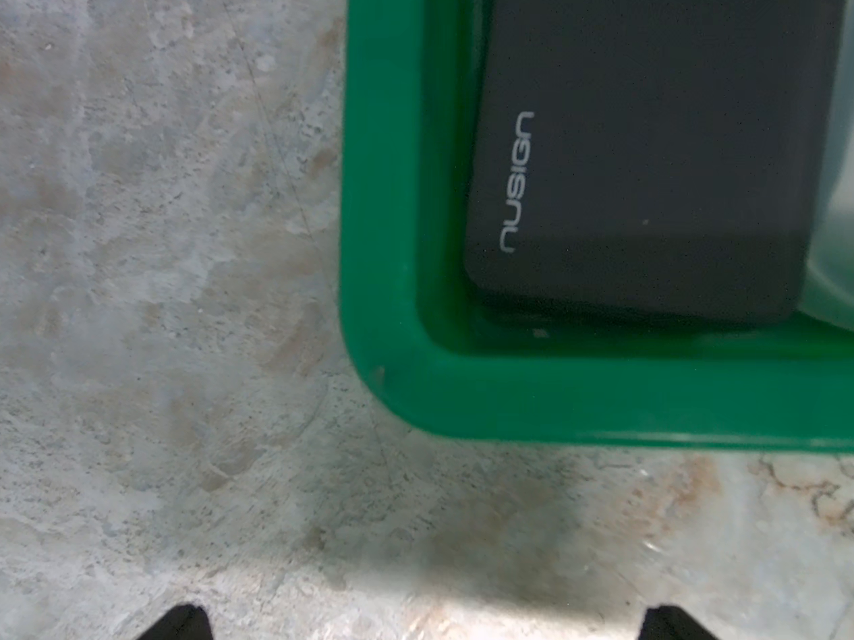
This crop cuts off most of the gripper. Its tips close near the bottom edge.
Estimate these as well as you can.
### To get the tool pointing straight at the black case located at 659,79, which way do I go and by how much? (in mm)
right 49 / up 96

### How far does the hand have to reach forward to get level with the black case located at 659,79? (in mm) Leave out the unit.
48

